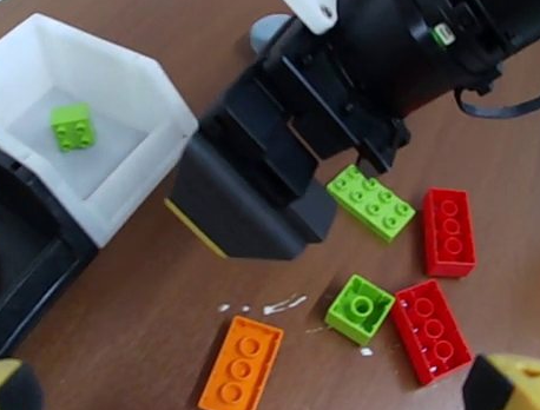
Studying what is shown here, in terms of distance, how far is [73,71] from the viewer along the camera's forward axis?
0.387 meters

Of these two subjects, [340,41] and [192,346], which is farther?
[192,346]

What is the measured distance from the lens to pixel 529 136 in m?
0.430

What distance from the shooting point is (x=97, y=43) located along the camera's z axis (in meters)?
0.348

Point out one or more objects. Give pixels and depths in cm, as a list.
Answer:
- loose legos (242, 366): 29.3 cm

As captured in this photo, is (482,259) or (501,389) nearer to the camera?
(501,389)

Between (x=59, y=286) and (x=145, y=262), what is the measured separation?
6.7 cm

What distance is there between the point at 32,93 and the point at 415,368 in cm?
38.5

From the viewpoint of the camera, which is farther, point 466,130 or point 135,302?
point 466,130

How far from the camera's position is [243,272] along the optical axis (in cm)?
33.8

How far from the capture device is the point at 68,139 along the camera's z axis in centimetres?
37.6

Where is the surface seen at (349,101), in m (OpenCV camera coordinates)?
(0.030, -0.038, 0.180)

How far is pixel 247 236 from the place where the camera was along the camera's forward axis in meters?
0.191

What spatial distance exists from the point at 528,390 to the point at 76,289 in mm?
306

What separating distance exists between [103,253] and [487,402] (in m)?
0.298

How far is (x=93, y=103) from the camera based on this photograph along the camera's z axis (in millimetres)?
407

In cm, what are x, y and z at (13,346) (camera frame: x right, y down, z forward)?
(-15.5, 9.1, 26.4)

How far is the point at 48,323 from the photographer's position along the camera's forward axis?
0.998 feet
